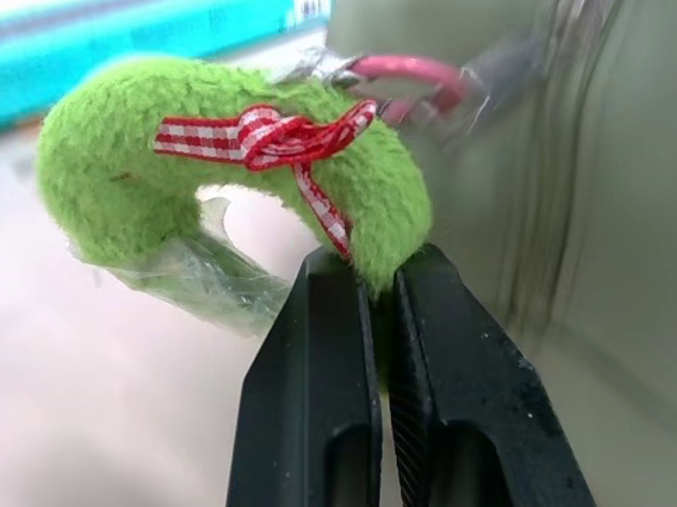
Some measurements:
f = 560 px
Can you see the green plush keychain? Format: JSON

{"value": true}

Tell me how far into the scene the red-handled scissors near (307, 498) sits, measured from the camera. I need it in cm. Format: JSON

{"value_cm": null}

